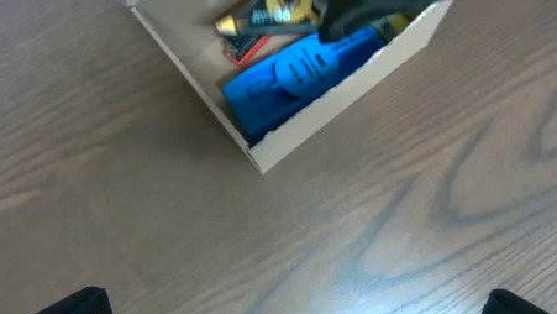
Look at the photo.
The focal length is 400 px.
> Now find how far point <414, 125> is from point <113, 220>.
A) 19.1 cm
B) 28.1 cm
B
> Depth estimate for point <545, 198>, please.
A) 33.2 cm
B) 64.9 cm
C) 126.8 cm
A
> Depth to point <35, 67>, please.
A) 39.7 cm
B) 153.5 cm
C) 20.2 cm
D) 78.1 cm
A
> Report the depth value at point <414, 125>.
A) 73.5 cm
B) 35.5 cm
B
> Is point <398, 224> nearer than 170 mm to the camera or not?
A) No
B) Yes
A
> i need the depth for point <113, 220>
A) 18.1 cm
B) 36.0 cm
B
